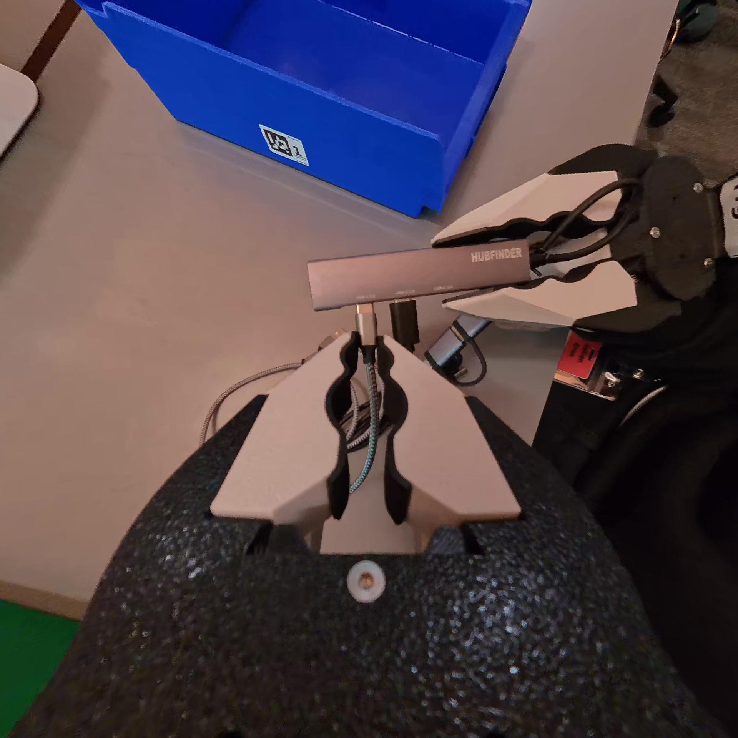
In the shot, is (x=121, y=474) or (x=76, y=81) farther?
(x=76, y=81)

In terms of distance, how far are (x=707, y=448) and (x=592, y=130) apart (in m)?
0.32

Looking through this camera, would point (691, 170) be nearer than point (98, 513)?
Yes

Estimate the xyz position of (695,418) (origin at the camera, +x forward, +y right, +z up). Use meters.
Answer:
(0.284, 0.299, -0.045)

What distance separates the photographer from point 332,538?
261 millimetres

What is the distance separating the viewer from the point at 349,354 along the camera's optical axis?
12.0cm

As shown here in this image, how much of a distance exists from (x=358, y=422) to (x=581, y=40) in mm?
462

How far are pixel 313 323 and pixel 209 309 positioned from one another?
3.83 inches

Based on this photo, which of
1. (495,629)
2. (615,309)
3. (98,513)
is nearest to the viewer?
(495,629)

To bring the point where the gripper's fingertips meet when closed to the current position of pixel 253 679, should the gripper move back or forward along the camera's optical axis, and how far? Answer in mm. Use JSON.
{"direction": "back", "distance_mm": 112}

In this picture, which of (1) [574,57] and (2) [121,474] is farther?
(1) [574,57]

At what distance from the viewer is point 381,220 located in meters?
0.30

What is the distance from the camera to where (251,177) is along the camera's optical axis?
0.30 m

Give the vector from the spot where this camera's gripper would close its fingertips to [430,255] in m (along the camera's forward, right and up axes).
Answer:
(-0.011, 0.028, 0.038)

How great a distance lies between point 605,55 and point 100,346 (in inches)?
22.86

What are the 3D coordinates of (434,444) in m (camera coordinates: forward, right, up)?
(0.080, 0.017, -0.020)

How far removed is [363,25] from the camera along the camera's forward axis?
323mm

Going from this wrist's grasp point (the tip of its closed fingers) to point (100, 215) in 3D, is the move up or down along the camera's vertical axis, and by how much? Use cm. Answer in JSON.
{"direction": "up", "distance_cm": 13.3}

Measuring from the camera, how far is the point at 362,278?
0.14 m

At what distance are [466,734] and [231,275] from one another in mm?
318

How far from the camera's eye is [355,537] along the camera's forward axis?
26.2cm

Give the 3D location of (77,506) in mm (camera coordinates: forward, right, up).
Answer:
(262, -246, -116)

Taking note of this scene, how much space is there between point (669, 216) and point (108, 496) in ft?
1.42

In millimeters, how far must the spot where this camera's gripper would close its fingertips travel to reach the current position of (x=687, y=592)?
296

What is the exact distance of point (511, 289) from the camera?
140mm

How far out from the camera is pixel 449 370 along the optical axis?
277 mm

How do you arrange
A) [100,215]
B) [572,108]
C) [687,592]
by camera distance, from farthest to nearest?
[572,108], [100,215], [687,592]
